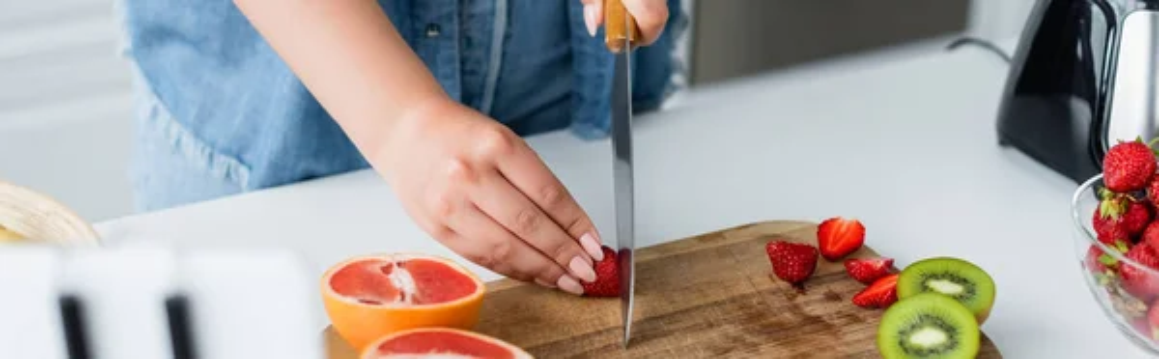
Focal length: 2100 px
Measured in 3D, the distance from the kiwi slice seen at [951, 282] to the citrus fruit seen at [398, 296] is 1 foot.
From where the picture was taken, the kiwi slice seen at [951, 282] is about 4 feet away.
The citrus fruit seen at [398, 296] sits 4 feet from the camera.
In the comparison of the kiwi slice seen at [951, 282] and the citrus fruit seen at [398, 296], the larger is the citrus fruit.
